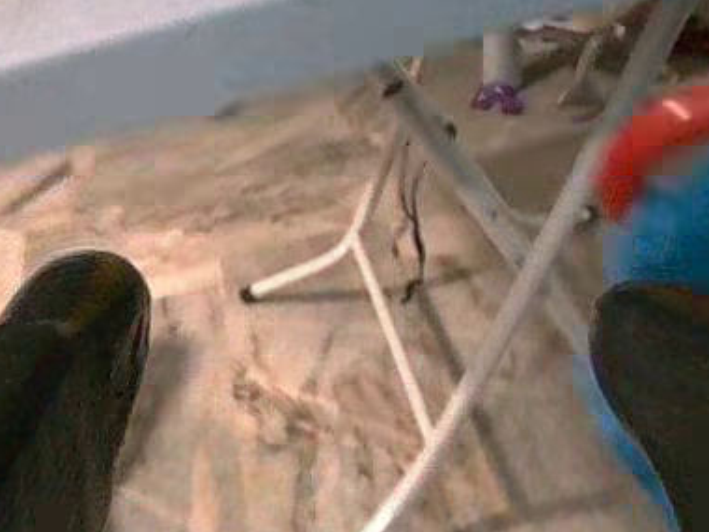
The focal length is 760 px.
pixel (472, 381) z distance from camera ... 755 millimeters.
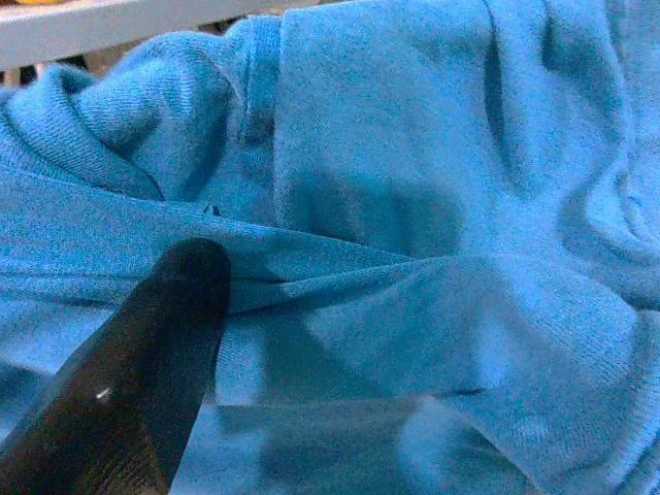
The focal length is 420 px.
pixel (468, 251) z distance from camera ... 106 millimeters.
